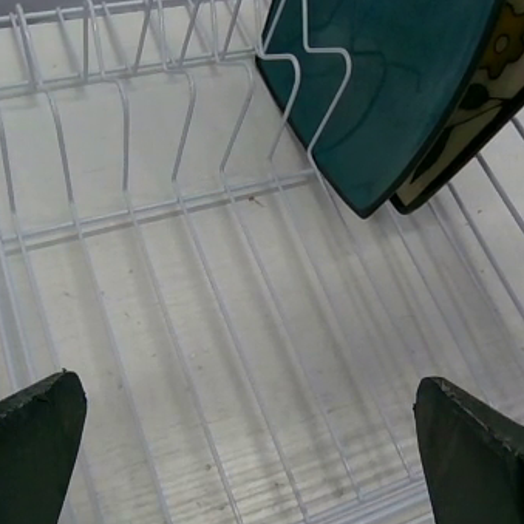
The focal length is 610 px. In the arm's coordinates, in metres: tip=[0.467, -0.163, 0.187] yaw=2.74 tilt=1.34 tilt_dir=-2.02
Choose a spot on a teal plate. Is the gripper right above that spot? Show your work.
Teal plate: pixel (411, 10)
Spot straight below the gripper: (195, 502)
Offset right in the image: about 0.086 m
Offset up in the image: about 0.218 m
Image right, in the arm's axes = (cos(yaw), sin(yaw)) = (cos(2.74), sin(2.74)) = (-0.920, 0.391)
Image up, in the arm's axes = (-sin(yaw), cos(yaw)) = (-0.391, -0.920)
Move = offset right * image right + offset up * image up = 0.086 * (-0.920, 0.391) + 0.218 * (-0.391, -0.920) = (-0.164, -0.167) m
Target = tip + move = (0.467, -0.163) + (-0.164, -0.167) = (0.303, -0.330) m
Distance to move = sqrt((-0.164)^2 + (-0.167)^2) = 0.234 m
Lined up (within 0.02 m)? 0.234 >= 0.02, so no
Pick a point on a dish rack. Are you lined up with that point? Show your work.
Dish rack: pixel (153, 244)
Spot straight below the gripper: (195, 502)
Offset right in the image: about -0.032 m
Offset up in the image: about 0.144 m
Image right, in the arm's axes = (cos(yaw), sin(yaw)) = (cos(2.74), sin(2.74)) = (-0.920, 0.391)
Image up, in the arm's axes = (-sin(yaw), cos(yaw)) = (-0.391, -0.920)
Move = offset right * image right + offset up * image up = -0.032 * (-0.920, 0.391) + 0.144 * (-0.391, -0.920) = (-0.027, -0.145) m
Target = tip + move = (0.467, -0.163) + (-0.027, -0.145) = (0.440, -0.308) m
Distance to move = sqrt((-0.027)^2 + (-0.145)^2) = 0.147 m
Lined up (within 0.02 m)? 0.147 >= 0.02, so no
